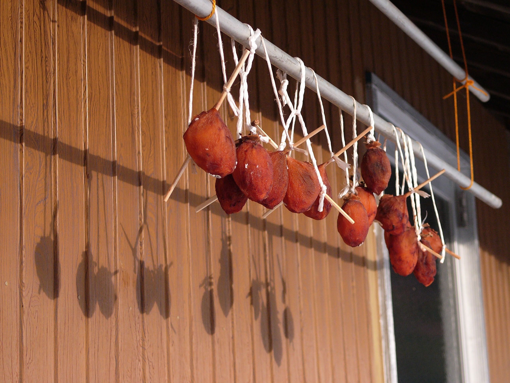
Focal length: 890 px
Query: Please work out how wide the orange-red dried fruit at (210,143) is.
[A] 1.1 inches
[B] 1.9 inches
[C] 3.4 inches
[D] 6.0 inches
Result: [B] 1.9 inches
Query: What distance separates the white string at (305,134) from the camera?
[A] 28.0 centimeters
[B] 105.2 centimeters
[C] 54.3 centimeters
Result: [B] 105.2 centimeters
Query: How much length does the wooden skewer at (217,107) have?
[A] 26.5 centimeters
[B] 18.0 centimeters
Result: [B] 18.0 centimeters
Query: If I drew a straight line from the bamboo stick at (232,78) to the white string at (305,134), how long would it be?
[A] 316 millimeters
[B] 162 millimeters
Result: [B] 162 millimeters
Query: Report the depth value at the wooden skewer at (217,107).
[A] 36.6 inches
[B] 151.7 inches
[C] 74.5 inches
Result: [A] 36.6 inches
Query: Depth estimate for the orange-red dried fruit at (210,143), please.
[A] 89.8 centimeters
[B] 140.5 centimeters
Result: [A] 89.8 centimeters
